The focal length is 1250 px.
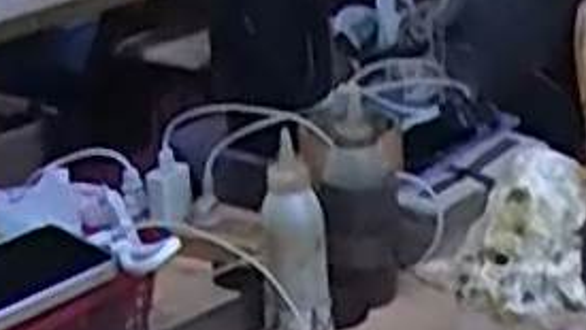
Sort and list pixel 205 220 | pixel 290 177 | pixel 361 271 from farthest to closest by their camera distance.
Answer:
pixel 205 220 > pixel 361 271 > pixel 290 177

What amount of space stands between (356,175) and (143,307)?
162 mm

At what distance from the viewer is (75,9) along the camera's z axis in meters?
2.209

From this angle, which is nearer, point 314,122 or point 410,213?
point 410,213

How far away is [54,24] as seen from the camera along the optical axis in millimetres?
2087

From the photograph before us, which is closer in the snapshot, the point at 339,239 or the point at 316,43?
the point at 339,239

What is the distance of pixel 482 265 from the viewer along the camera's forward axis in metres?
0.716

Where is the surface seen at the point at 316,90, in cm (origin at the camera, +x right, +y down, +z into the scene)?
(1.9, -6.0, 101.6)

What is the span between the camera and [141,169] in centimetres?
93.8

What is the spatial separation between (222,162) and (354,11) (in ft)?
1.408

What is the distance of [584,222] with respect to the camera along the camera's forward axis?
0.688 meters

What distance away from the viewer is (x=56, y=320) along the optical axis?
71.6cm

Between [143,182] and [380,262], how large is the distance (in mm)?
204

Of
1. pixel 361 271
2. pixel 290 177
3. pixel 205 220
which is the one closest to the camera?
pixel 290 177

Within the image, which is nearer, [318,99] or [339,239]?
[339,239]

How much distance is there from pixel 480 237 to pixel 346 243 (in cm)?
12.4

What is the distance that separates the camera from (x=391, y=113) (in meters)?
0.985

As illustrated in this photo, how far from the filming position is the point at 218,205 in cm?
95.4

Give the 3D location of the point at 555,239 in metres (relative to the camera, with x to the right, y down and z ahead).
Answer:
(0.141, 0.040, 0.690)

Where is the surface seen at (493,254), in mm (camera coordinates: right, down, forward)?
(112, 50, 710)

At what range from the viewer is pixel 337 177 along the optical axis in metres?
0.815

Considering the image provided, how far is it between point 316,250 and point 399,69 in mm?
465

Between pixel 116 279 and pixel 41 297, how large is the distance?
0.053 metres
